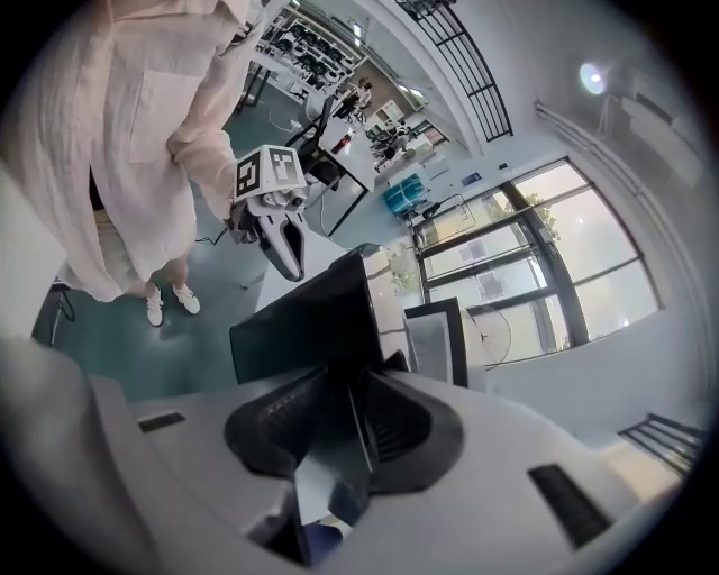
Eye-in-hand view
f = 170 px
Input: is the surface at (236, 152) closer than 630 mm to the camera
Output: no
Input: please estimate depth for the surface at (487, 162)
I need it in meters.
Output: 2.855 m
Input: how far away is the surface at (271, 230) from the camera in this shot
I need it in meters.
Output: 0.217 m
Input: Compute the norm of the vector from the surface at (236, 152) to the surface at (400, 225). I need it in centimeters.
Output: 339.0 cm
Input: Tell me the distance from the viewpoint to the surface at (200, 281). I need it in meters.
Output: 0.904 m
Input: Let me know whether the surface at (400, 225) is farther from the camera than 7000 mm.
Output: no
